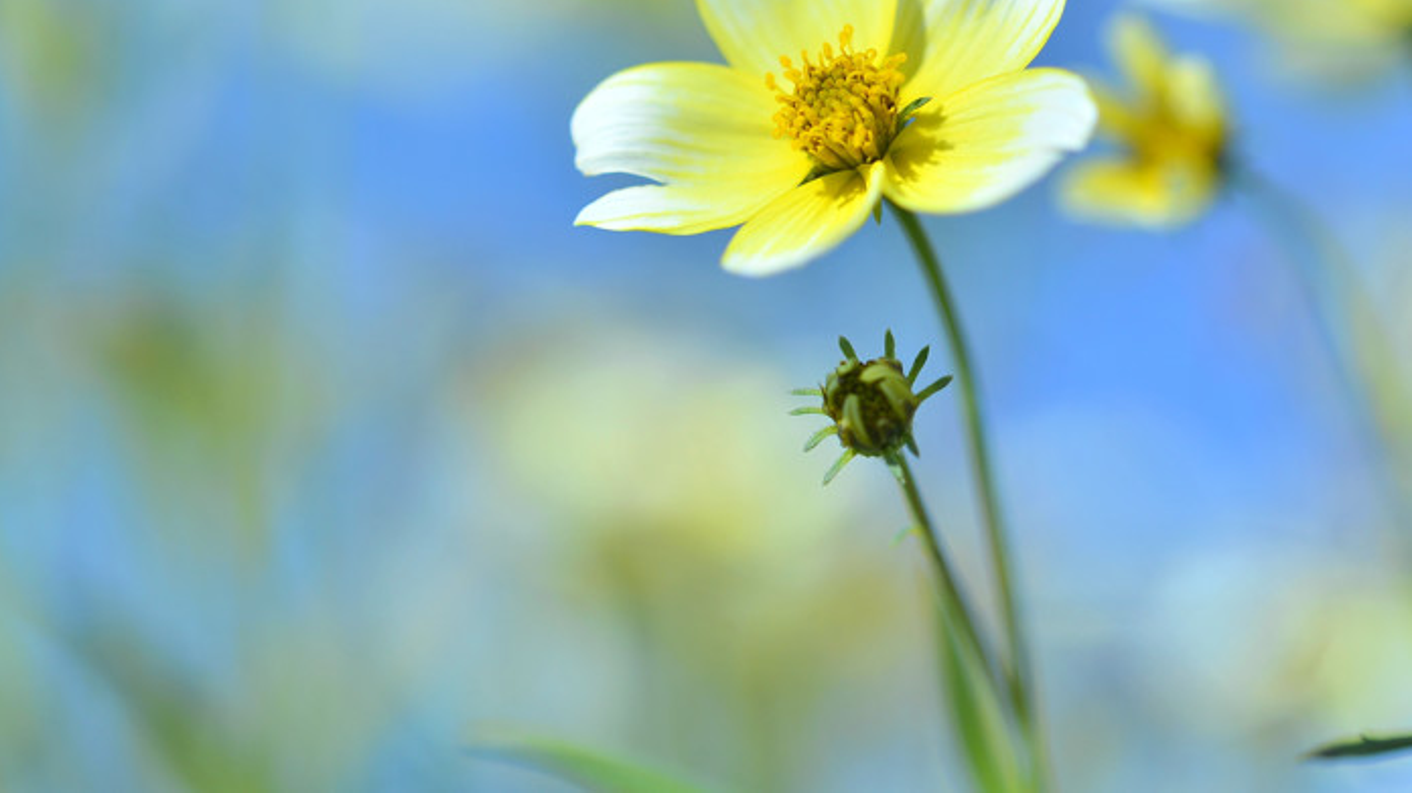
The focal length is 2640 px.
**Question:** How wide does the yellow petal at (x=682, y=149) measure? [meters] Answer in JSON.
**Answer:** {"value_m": 0.013}

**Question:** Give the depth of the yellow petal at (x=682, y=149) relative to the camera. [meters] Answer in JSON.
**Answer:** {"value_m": 0.213}

